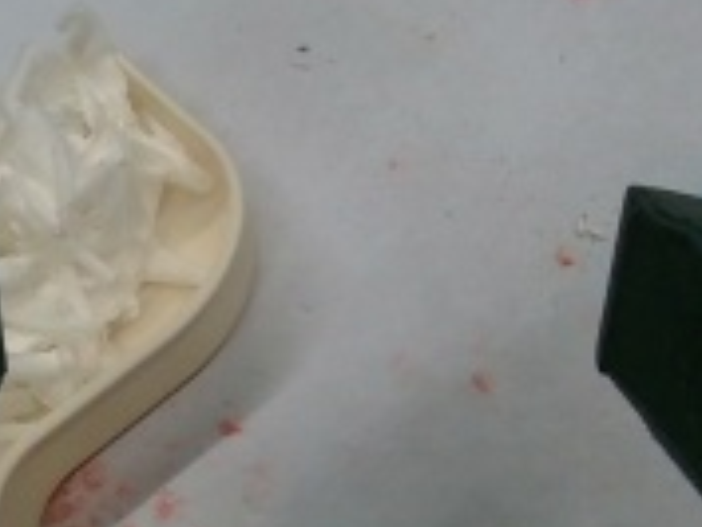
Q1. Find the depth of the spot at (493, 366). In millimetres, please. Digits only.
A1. 154

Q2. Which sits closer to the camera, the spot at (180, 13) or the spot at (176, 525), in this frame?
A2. spot at (176, 525)

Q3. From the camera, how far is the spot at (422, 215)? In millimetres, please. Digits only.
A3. 175

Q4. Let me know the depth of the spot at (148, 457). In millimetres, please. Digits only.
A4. 155

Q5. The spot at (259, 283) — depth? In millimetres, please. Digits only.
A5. 172

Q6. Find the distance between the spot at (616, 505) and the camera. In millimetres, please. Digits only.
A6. 137

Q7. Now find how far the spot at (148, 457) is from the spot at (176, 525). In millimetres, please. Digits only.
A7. 15

